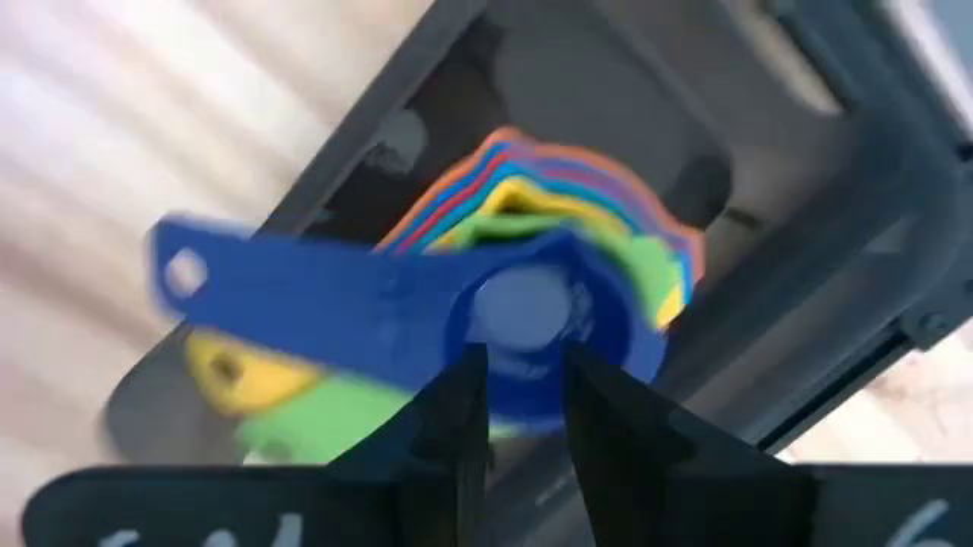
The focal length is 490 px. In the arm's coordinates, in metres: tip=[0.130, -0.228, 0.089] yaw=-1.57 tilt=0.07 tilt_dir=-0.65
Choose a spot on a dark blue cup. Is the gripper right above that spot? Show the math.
Dark blue cup: at (458, 310)
Going straight down, the gripper lands at: (518, 320)
Error right in the image ≈ -0.016 m
Error up in the image ≈ 0.004 m
Image right, in the arm's axes = (cos(yaw), sin(yaw)) = (cos(-1.57), sin(-1.57)) = (0.001, -1.000)
Image up, in the arm's axes = (-sin(yaw), cos(yaw)) = (1.000, 0.001)
Move = error right * image right + error up * image up = -0.016 * (0.001, -1.000) + 0.004 * (1.000, 0.001) = (0.004, 0.016) m
New position = tip + move = (0.130, -0.228) + (0.004, 0.016) = (0.134, -0.212) m
Distance to move = sqrt(0.004^2 + 0.016^2) = 0.016 m
Lined up (within 0.02 m)? 0.016 < 0.02, so yes
